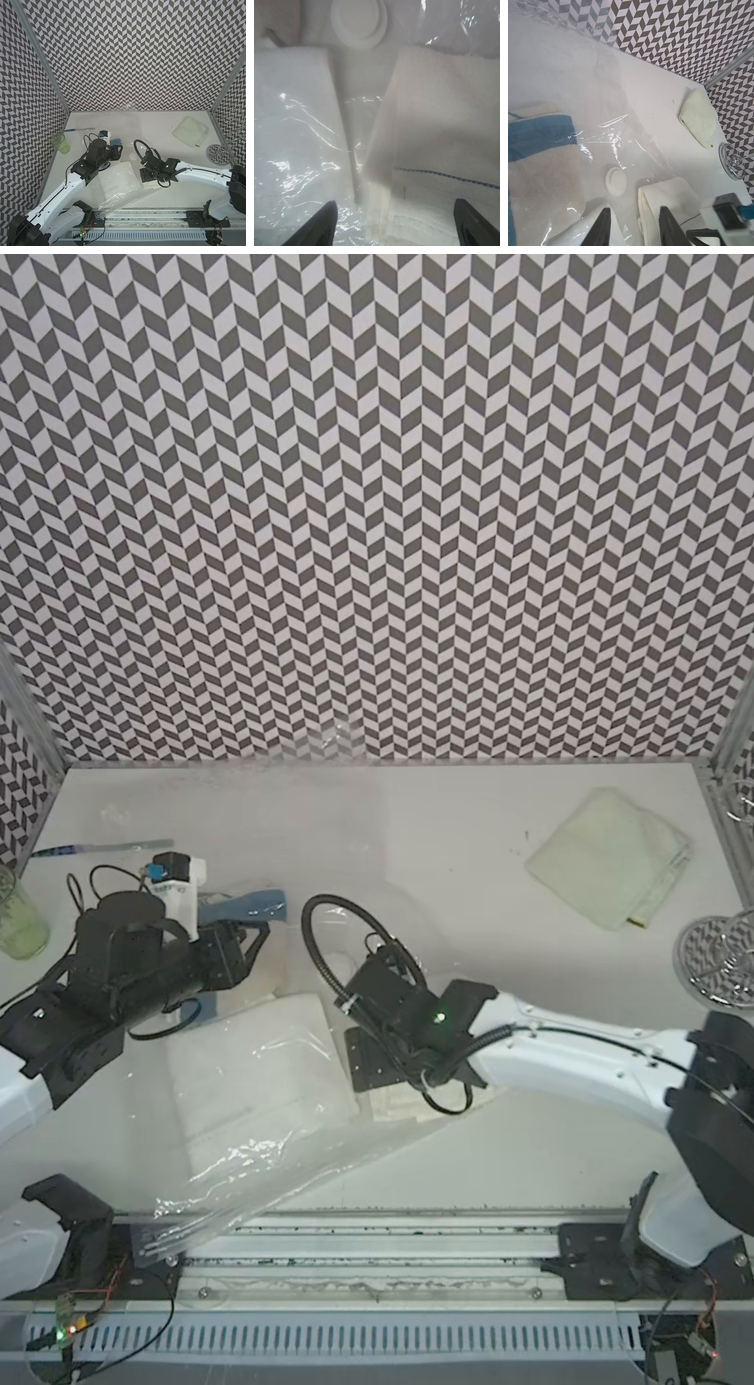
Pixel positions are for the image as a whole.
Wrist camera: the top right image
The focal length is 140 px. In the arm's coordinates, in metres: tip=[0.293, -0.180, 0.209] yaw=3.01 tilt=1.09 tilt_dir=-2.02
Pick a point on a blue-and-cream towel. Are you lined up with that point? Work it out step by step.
Blue-and-cream towel: pixel (516, 159)
Spot straight below the gripper: (567, 210)
Offset right in the image ~ -0.092 m
Offset up in the image ~ 0.060 m
Image right, in the arm's axes = (cos(yaw), sin(yaw)) = (cos(3.01), sin(3.01)) = (-0.991, 0.131)
Image up, in the arm's axes = (-sin(yaw), cos(yaw)) = (-0.131, -0.991)
Move = offset right * image right + offset up * image up = -0.092 * (-0.991, 0.131) + 0.060 * (-0.131, -0.991) = (0.083, -0.072) m
Target = tip + move = (0.293, -0.180) + (0.083, -0.072) = (0.376, -0.252) m
Length of the move = sqrt(0.083**2 + (-0.072)**2) = 0.110 m
Lined up (within 0.02 m)? 0.110 >= 0.02, so no
